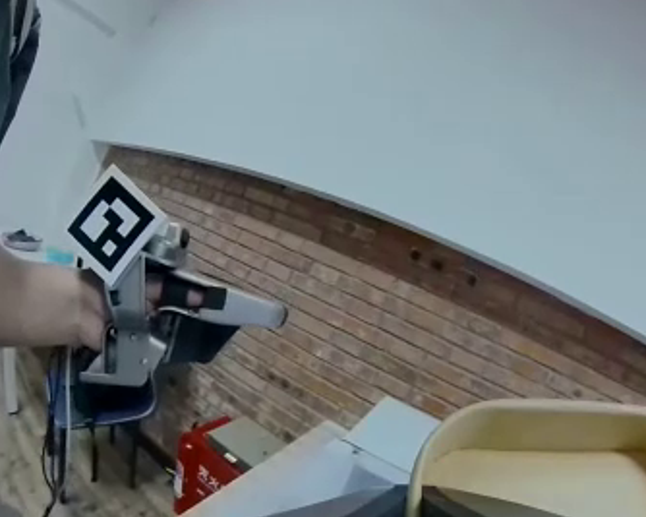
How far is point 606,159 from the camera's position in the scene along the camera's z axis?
585 mm

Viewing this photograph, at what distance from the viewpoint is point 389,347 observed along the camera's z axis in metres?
0.88

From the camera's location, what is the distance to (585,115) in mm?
637

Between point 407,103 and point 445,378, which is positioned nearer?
point 445,378

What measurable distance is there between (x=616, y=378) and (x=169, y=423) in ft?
6.14

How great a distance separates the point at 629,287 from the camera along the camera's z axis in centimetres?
48.7

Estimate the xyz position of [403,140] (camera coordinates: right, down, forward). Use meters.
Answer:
(0.219, -0.360, 0.864)

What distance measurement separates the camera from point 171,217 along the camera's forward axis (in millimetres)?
1502

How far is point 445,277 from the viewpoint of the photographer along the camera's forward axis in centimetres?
84.5

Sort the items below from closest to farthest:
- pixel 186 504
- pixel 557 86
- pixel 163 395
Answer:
pixel 557 86, pixel 186 504, pixel 163 395

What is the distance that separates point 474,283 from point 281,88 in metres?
1.00

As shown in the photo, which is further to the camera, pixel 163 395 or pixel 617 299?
pixel 163 395

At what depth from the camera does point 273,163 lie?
1.06 metres

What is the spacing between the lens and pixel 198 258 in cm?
135.1

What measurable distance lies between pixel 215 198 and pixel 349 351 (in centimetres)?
90.1

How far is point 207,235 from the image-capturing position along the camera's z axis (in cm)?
134.7

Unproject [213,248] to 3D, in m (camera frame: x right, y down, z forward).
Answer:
(-0.462, -0.050, 1.314)

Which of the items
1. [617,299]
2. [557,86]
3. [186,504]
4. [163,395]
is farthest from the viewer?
[163,395]

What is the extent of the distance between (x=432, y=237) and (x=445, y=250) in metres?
0.12

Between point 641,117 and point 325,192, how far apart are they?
1.02 metres

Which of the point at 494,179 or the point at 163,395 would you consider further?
the point at 163,395

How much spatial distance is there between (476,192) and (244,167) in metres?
0.80

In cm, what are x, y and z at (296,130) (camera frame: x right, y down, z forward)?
(-10.2, -43.4, 104.7)
